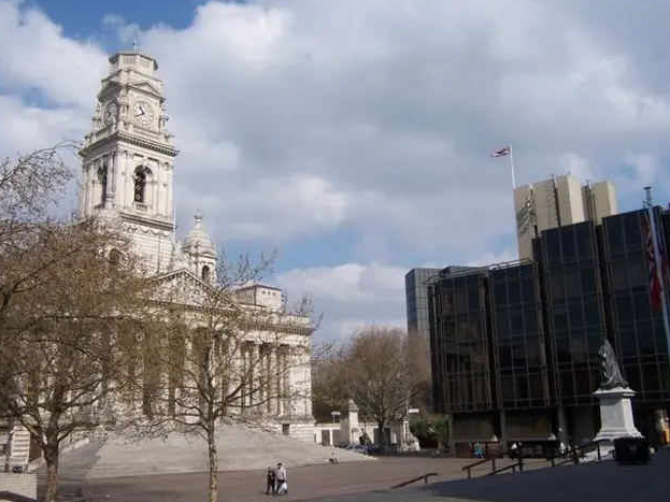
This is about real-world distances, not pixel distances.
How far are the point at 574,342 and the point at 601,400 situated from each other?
2426 centimetres

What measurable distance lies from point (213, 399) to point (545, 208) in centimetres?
5832

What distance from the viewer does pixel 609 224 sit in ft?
198

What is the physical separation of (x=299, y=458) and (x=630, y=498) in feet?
146

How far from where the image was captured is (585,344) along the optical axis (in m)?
60.1

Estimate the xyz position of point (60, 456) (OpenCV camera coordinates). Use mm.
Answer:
(-20026, 15001, 53701)

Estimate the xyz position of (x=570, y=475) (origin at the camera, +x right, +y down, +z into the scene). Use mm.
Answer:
(7599, 7253, 23815)

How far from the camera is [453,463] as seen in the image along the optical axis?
2007 inches

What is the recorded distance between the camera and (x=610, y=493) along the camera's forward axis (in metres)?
19.1

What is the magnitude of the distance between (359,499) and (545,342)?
45.8 meters

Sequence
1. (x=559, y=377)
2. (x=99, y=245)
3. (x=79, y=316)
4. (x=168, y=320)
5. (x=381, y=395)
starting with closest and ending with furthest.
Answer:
(x=79, y=316) < (x=99, y=245) < (x=168, y=320) < (x=559, y=377) < (x=381, y=395)

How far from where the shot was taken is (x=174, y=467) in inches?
2048

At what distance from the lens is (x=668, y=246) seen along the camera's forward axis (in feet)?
194

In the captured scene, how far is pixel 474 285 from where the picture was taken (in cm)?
6757

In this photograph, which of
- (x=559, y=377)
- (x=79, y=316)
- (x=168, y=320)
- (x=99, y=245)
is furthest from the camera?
(x=559, y=377)

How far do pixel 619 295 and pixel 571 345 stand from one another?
18.5 feet

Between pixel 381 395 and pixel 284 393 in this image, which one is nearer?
pixel 284 393

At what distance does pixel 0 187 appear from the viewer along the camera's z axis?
575 inches

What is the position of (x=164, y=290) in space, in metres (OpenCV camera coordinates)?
(-6.79, 1.58, 29.20)

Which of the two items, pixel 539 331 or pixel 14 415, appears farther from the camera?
pixel 539 331

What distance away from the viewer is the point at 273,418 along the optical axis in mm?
31450

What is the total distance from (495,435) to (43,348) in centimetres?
5083

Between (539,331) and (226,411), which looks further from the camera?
(539,331)
